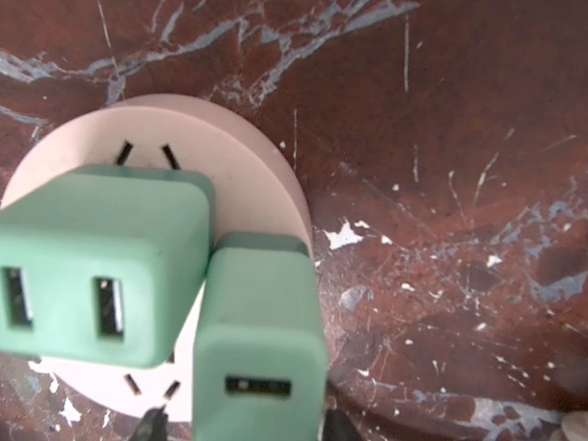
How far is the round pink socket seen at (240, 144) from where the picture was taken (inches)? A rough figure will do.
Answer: 4
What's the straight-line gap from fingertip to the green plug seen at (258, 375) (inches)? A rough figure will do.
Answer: 1
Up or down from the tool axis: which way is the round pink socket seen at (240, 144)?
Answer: up
